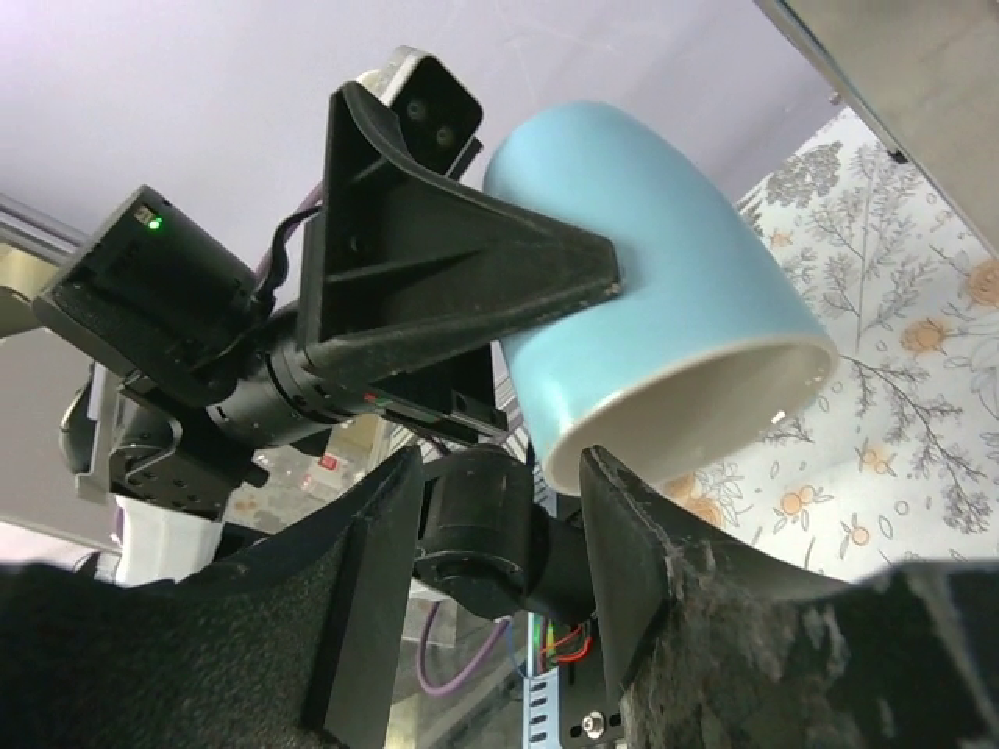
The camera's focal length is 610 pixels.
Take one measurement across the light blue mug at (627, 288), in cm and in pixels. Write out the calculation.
Actual size ~ 7.1 cm
Endpoints: (510, 366), (739, 215)
Size in pixels = sqrt((739 - 510)**2 + (366 - 215)**2) = 274 px
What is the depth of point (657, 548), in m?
0.084
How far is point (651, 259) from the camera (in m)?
0.142
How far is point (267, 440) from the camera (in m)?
0.274
